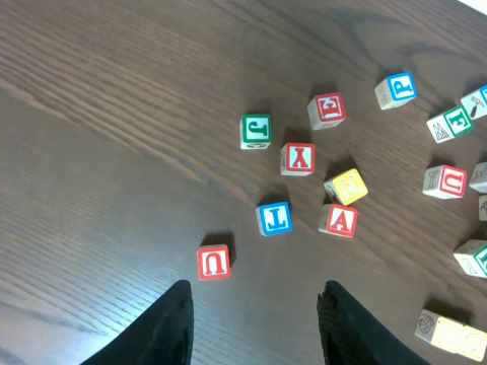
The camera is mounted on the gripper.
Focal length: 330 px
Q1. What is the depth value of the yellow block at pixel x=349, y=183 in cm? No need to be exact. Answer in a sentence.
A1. Seen from the camera, the yellow block at pixel x=349, y=183 lies at a depth of 34 centimetres.

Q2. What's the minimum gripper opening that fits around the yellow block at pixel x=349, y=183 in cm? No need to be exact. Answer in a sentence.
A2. Side to side, the width of the yellow block at pixel x=349, y=183 is about 3 centimetres.

